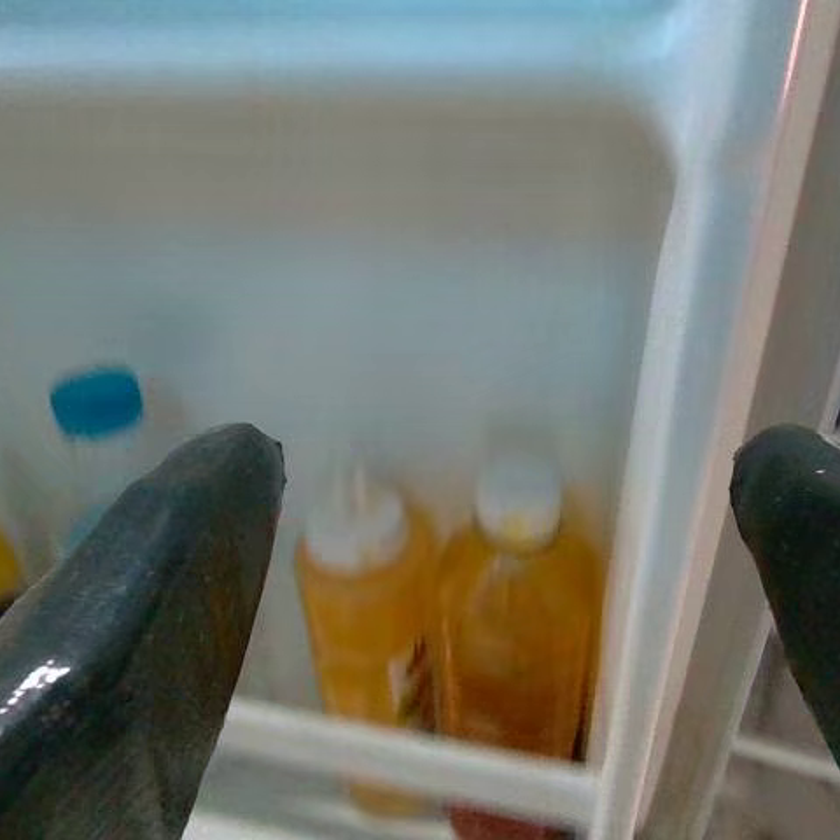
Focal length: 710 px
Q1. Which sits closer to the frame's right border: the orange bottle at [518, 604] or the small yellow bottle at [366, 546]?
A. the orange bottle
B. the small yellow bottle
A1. A

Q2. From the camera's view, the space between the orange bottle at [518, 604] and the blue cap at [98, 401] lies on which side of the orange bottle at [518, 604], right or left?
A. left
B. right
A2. A

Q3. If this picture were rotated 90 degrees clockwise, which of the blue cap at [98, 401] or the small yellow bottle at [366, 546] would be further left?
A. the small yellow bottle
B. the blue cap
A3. A

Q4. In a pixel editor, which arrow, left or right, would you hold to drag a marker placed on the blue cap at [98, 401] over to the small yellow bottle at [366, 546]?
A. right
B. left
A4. A

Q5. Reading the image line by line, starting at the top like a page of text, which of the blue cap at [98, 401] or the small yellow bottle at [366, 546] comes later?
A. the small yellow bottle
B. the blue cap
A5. A

